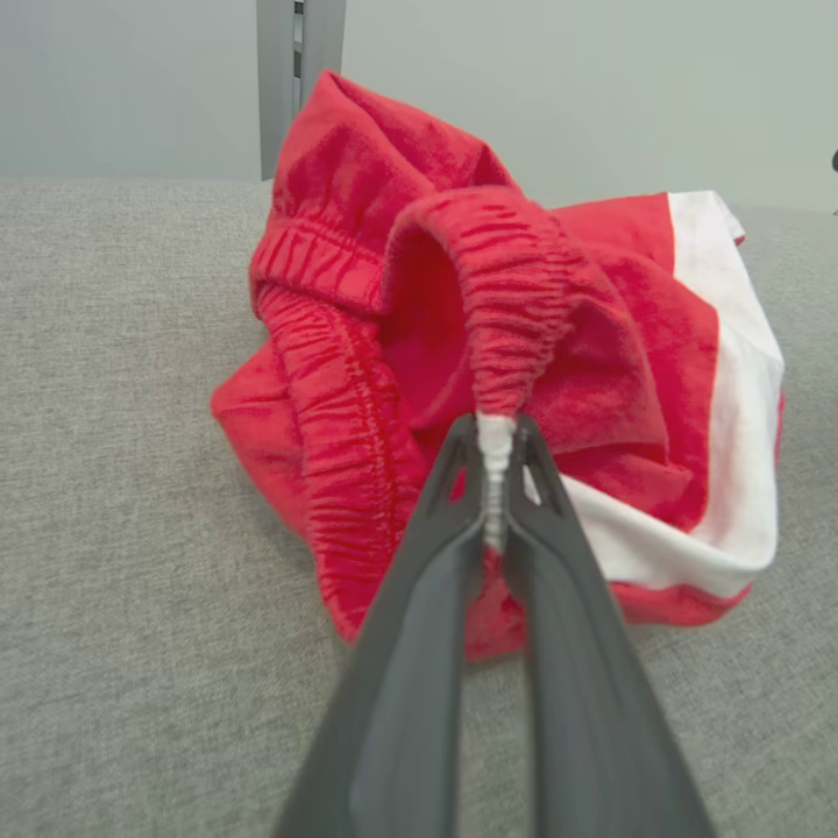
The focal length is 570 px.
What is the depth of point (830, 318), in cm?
32.6
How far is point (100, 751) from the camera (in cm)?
10.6
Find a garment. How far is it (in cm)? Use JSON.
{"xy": [505, 300], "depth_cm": 9.2}
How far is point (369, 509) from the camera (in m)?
0.119
